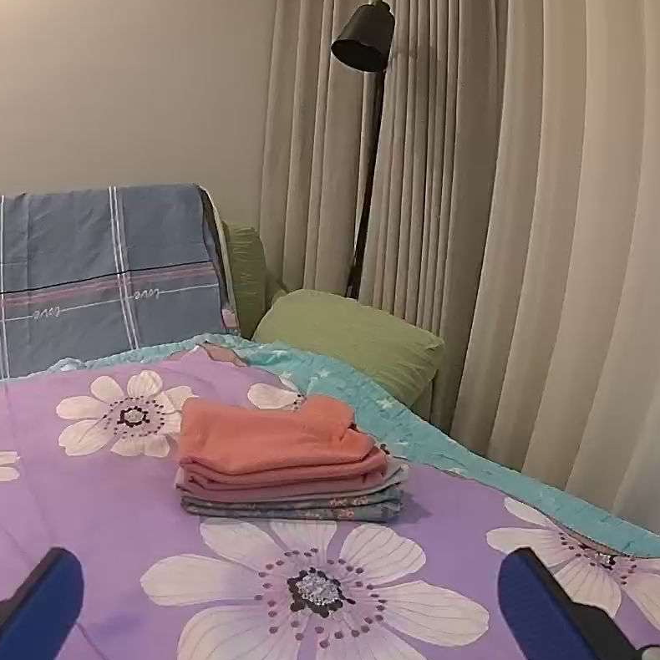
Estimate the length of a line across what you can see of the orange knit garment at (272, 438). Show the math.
Actual size ~ 18.3 cm
Endpoints: (180, 440), (369, 436)
Size in the image = sqrt((369 - 180)**2 + (440 - 436)**2) = 189 px
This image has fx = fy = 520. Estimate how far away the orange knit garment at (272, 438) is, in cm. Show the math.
Depth = focal length * actual size / size in the image = 520 * 18.3 / 189 = 50.3 cm
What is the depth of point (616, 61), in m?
0.65
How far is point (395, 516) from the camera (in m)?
0.48
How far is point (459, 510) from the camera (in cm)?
51.0
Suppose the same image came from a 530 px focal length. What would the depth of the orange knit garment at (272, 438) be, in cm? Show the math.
Depth = focal length * actual size / size in the image = 530 * 18.3 / 189 = 51.3 cm
